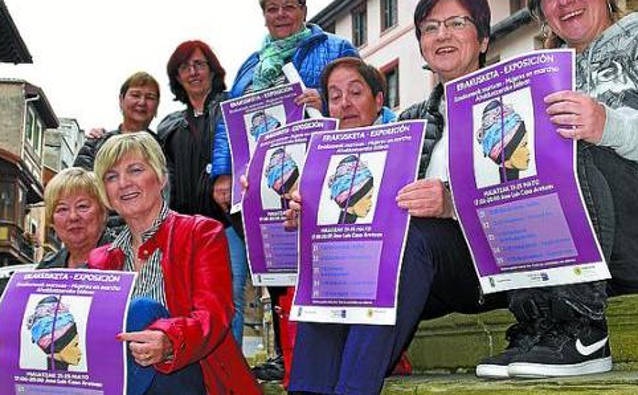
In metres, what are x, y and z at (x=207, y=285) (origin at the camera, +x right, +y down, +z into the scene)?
(-0.36, 0.29, 2.60)

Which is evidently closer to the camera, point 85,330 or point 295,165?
point 85,330

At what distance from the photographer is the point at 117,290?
2317 millimetres

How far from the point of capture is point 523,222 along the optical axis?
207 centimetres

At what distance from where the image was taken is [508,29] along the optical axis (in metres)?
18.7

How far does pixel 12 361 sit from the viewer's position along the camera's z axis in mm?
2385

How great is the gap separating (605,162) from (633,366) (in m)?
0.66

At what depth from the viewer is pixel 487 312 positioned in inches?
105

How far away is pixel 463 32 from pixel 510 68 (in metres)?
0.74

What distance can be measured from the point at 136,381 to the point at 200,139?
1.90 metres

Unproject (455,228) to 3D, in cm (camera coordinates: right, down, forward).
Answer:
(41, 9, 236)

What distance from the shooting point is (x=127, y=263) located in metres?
2.84

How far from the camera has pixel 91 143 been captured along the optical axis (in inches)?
172

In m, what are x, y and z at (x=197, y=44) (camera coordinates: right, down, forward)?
(-0.64, -0.81, 4.25)

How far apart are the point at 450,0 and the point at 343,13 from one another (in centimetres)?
2494

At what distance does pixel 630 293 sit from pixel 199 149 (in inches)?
94.7

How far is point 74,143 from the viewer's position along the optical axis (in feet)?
177

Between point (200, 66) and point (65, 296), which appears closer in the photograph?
point (65, 296)

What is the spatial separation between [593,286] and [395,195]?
59 centimetres

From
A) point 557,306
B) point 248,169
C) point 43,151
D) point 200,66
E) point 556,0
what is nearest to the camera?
point 557,306

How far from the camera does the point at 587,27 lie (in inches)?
99.8

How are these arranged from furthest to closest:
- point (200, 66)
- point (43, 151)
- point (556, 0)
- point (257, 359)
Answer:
point (43, 151) > point (257, 359) > point (200, 66) > point (556, 0)
